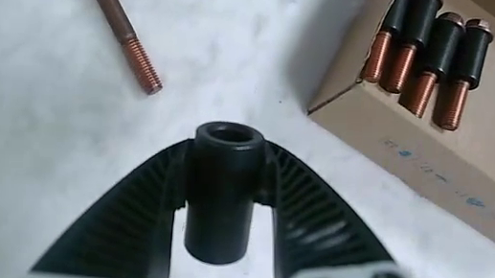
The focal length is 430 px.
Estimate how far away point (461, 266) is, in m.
0.23
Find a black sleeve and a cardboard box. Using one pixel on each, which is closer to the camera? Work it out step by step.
Black sleeve: at (223, 217), depth ≈ 12.3 cm
Cardboard box: at (432, 159), depth ≈ 20.5 cm
Depths: 12.3 < 20.5
Closer: black sleeve
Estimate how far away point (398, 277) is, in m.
0.08
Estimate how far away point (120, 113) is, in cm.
20.6
